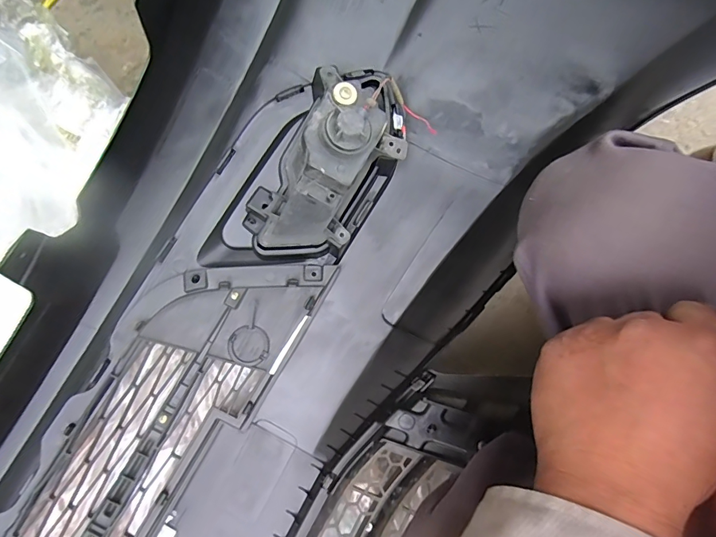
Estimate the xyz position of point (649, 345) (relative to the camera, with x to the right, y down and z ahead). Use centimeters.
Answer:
(14.0, 3.7, 20.1)

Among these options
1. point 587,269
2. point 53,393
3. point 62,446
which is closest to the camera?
point 587,269

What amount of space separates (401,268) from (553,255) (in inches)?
10.31

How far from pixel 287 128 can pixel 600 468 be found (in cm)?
44.0

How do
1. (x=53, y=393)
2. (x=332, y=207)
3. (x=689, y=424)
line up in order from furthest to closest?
(x=53, y=393) > (x=332, y=207) > (x=689, y=424)

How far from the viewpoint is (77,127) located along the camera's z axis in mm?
491

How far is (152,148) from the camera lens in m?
0.505

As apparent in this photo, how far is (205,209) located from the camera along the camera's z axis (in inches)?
19.74

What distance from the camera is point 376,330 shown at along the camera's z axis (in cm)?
53.6

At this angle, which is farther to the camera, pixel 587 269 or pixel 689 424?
pixel 587 269

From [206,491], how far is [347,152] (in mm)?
438

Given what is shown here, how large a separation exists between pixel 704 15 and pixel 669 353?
0.364 m

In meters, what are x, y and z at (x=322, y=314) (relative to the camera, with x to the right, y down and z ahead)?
(-0.046, 0.059, 0.533)

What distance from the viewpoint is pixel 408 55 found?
475 mm

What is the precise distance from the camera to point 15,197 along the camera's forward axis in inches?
18.52

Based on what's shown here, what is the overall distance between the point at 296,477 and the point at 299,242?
0.966 ft

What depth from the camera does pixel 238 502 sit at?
513mm

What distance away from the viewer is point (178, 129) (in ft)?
1.657

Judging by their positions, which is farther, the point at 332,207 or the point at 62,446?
the point at 62,446

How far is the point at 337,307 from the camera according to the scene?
0.534 m

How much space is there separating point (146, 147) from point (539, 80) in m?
0.454

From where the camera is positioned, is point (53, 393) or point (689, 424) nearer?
point (689, 424)

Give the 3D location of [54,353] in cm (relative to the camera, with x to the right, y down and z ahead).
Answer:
(-36.1, 10.1, 49.8)
